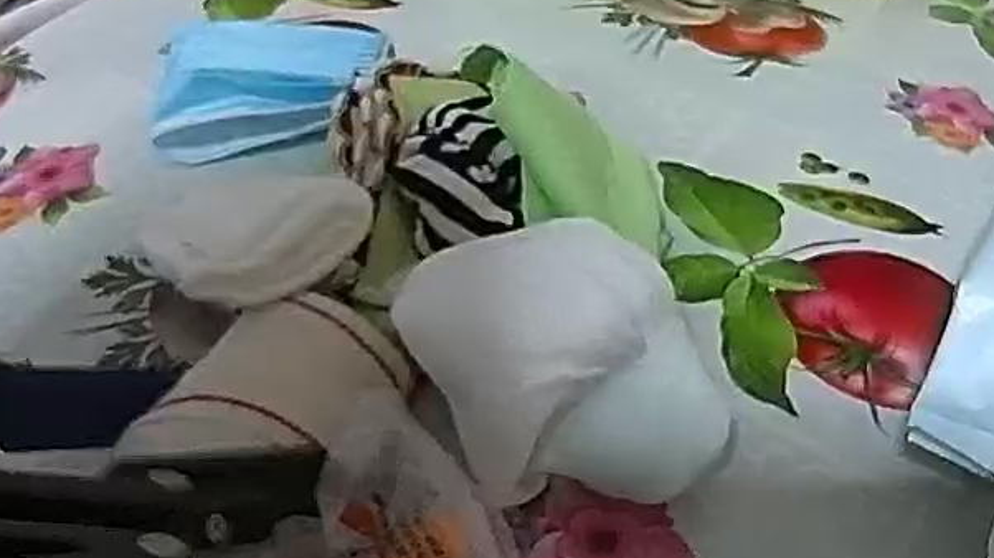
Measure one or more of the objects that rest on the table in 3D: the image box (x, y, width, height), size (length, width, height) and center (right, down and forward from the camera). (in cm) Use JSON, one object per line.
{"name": "white sock", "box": [393, 218, 338, 289], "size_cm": [6.0, 5.5, 5.3], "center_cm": [1.5, 2.8, 23.0]}

